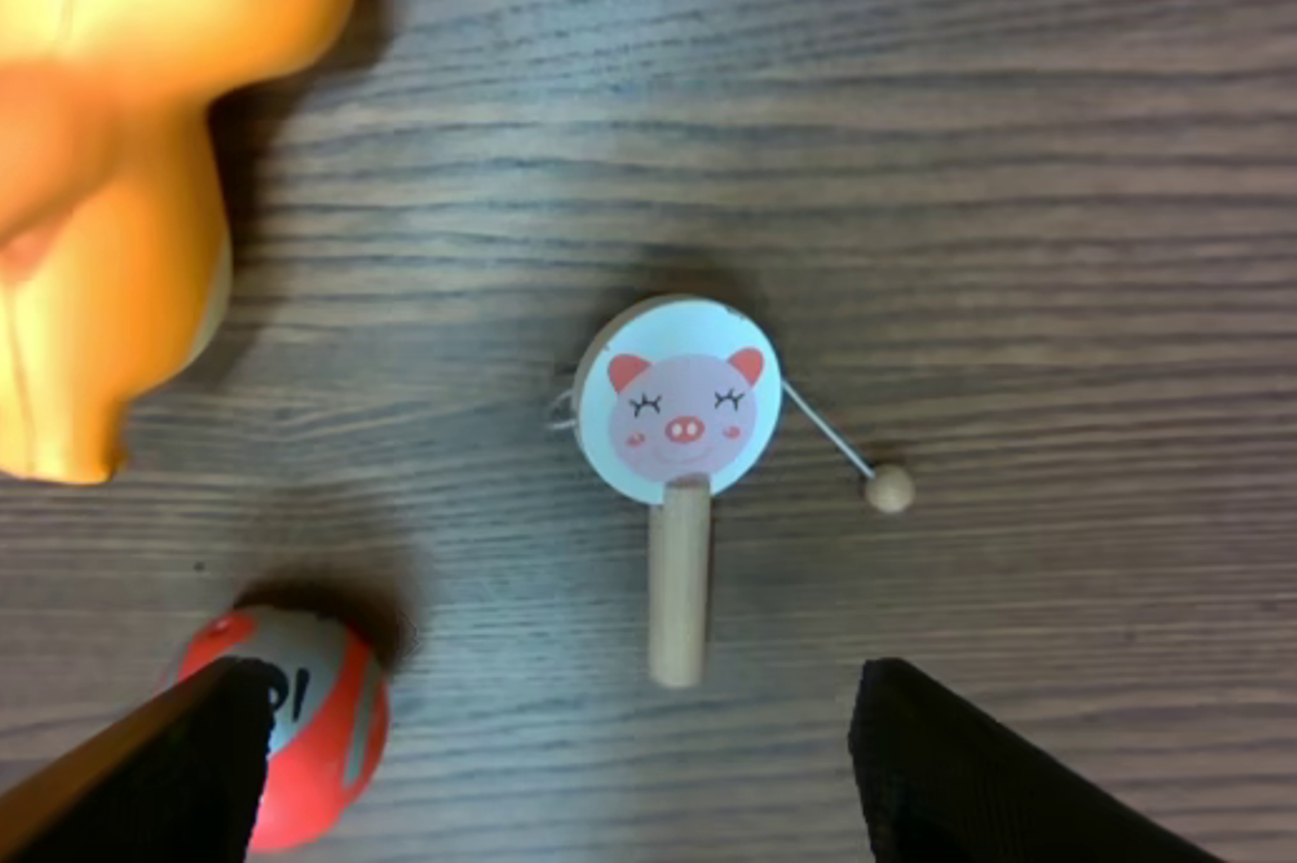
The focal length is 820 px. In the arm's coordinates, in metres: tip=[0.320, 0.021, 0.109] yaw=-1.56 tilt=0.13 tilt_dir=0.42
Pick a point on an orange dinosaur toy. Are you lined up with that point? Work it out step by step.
Orange dinosaur toy: at (43, 237)
Where the gripper would land: (571, 435)
Offset right in the picture ≈ -0.091 m
Offset up in the picture ≈ 0.047 m
Picture right, in the arm's axes = (cos(yaw), sin(yaw)) = (cos(-1.56), sin(-1.56)) = (0.011, -1.000)
Picture up, in the arm's axes = (-sin(yaw), cos(yaw)) = (1.000, 0.011)
Move = offset right · picture right + offset up · picture up = -0.091 · (0.011, -1.000) + 0.047 · (1.000, 0.011) = (0.046, 0.092) m
Target = tip + move = (0.320, 0.021) + (0.046, 0.092) = (0.366, 0.113) m
Length of the move = √(0.046² + 0.092²) = 0.103 m
Lined up (within 0.02 m)? 0.103 ≥ 0.02, so no
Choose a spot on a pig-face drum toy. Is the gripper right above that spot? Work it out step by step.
Pig-face drum toy: at (681, 377)
Where the gripper would land: (571, 435)
Offset right in the picture ≈ 0.024 m
Offset up in the picture ≈ 0.014 m
Picture right, in the arm's axes = (cos(yaw), sin(yaw)) = (cos(-1.56), sin(-1.56)) = (0.011, -1.000)
Picture up, in the arm's axes = (-sin(yaw), cos(yaw)) = (1.000, 0.011)
Move = offset right · picture right + offset up · picture up = 0.024 · (0.011, -1.000) + 0.014 · (1.000, 0.011) = (0.014, -0.024) m
Target = tip + move = (0.320, 0.021) + (0.014, -0.024) = (0.334, -0.003) m
Length of the move = √(0.014² + (-0.024)²) = 0.028 m
Lined up (within 0.02 m)? 0.028 ≥ 0.02, so no
